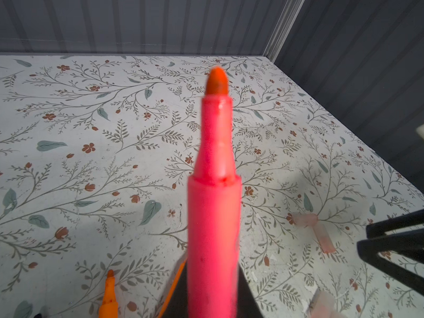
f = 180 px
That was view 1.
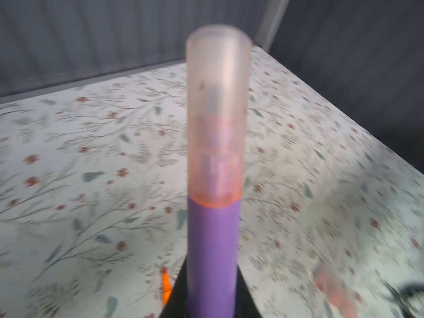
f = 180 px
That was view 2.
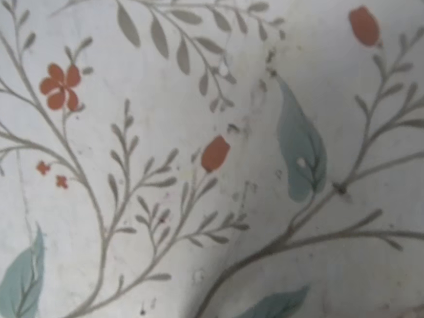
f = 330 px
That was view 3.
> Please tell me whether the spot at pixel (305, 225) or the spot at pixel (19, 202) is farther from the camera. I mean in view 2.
the spot at pixel (305, 225)
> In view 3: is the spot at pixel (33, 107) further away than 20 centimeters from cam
no
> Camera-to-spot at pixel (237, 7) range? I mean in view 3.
9 centimeters
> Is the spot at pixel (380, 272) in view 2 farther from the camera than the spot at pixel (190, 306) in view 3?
yes
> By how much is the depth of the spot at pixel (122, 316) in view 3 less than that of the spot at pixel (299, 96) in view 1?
43 centimeters
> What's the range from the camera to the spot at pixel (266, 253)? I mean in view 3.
9 centimeters
